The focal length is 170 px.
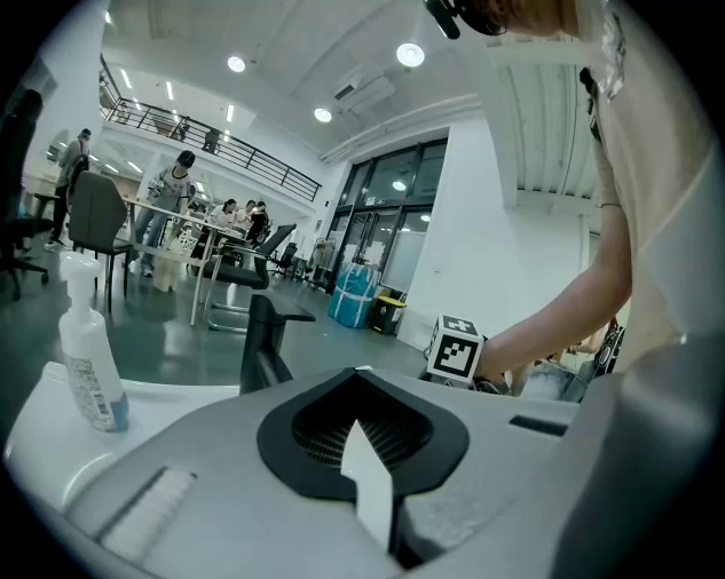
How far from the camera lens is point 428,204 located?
10.655 ft

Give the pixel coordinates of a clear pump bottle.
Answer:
(92, 362)

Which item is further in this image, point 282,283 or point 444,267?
point 282,283

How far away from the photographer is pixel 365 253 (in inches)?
171.94

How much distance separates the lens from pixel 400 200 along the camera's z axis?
12.332ft

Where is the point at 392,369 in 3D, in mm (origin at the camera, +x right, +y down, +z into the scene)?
(298, 796, 1633)

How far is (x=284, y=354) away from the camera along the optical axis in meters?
1.252

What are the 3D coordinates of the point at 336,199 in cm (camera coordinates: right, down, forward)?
(-88.3, -304.9, 541.1)

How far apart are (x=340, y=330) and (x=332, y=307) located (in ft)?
1.710

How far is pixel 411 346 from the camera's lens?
254.5 cm

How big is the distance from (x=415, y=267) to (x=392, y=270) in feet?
1.785

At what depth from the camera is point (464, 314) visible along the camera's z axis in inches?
89.85

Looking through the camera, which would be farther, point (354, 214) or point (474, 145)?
point (354, 214)

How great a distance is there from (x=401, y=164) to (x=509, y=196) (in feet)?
10.899

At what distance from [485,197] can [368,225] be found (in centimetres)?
283.7

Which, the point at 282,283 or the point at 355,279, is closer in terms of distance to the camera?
the point at 355,279

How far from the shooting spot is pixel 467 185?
244.1 centimetres

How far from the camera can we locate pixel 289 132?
175.92 inches
